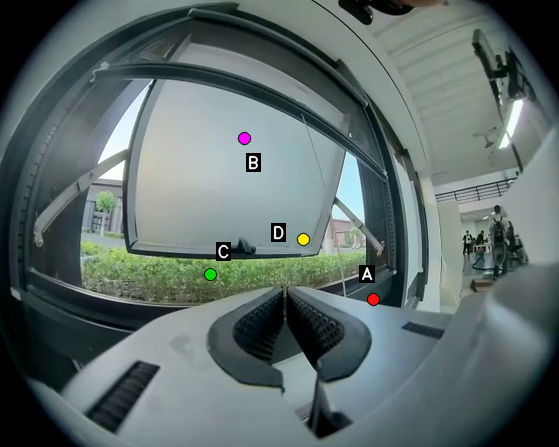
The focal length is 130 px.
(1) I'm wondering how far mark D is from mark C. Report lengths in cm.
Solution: 85.6
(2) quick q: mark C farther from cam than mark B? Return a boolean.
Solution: True
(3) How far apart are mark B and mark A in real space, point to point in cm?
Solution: 62.5
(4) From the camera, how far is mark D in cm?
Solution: 61.9
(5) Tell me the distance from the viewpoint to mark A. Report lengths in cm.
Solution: 28.0
